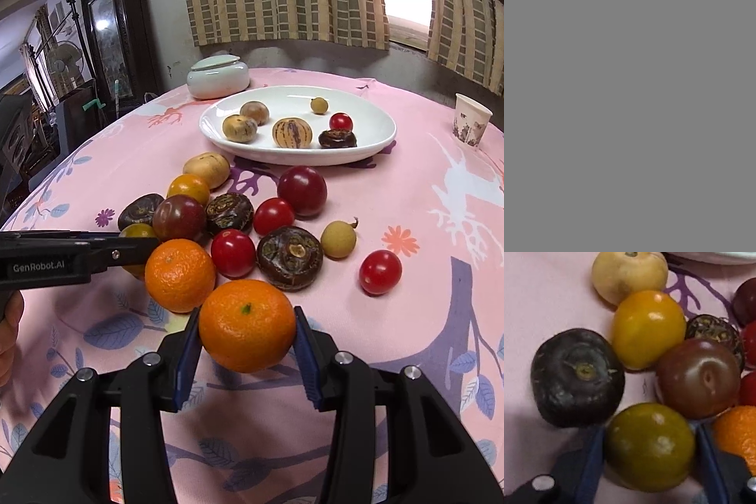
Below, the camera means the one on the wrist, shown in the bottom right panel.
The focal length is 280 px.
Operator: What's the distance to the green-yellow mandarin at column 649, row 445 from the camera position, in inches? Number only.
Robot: 4.2
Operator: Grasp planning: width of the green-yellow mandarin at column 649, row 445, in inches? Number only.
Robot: 1.5
